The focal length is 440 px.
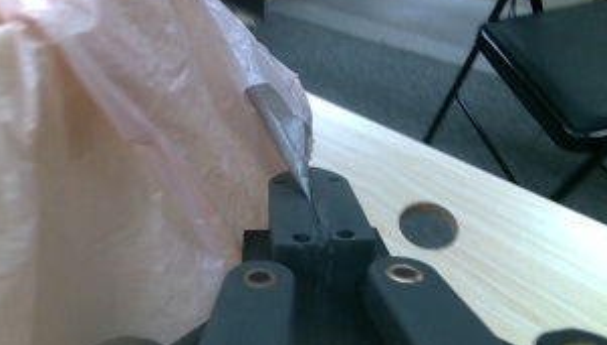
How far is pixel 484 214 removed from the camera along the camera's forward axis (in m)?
0.397

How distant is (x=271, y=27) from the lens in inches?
72.84

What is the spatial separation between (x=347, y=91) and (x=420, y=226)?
1.198 meters

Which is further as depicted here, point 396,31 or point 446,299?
point 396,31

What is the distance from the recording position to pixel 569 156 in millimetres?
1307

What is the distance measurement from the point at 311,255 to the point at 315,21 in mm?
1895

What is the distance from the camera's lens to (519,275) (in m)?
0.358

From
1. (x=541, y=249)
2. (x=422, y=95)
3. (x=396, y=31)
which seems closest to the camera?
(x=541, y=249)

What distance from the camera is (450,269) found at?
362 mm

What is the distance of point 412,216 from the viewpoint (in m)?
0.399

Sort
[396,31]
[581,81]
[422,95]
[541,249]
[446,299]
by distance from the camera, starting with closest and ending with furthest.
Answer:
[446,299]
[541,249]
[581,81]
[422,95]
[396,31]

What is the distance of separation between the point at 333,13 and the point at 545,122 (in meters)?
1.218

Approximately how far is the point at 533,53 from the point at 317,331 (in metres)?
1.012

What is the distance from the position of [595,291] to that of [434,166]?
0.160m

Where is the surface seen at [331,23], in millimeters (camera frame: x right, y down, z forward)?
(112, -620, 1843)

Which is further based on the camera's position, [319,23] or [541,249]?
[319,23]

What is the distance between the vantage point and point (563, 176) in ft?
4.134

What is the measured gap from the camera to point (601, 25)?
98.1 cm

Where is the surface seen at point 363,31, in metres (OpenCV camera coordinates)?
(0.237, -0.566, 1.790)

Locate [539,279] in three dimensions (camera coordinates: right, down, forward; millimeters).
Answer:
(182, 83, 355)

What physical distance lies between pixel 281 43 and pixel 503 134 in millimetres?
892

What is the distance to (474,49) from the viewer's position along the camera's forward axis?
3.687ft
